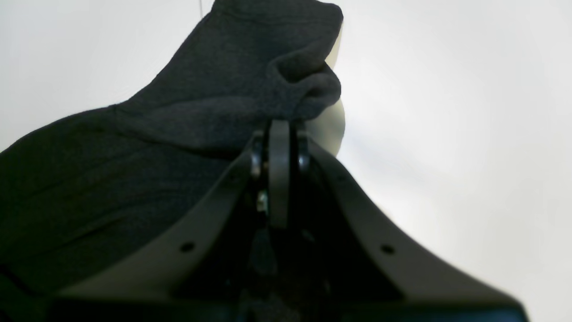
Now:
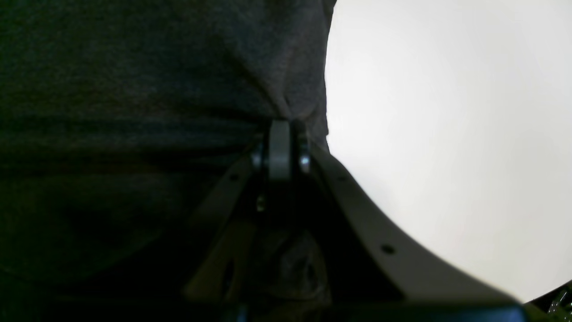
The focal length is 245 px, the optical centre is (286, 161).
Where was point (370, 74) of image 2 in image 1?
[556, 285]
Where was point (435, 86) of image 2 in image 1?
out of view
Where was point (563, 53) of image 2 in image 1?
out of view
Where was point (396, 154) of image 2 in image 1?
out of view
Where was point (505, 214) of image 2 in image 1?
out of view
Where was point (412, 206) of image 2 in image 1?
out of view
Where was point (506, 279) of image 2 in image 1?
out of view
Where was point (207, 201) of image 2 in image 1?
on the gripper
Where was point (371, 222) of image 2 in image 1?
on the gripper
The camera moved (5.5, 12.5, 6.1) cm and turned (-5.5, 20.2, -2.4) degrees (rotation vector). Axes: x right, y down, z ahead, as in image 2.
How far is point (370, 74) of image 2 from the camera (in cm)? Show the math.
Match in image 1: (556, 285)
Lens distortion: too large to triangulate
Depth ≈ 15.5 cm
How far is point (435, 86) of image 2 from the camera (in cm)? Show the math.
Match in image 1: out of view, so can't triangulate
Depth ≈ 16.3 cm
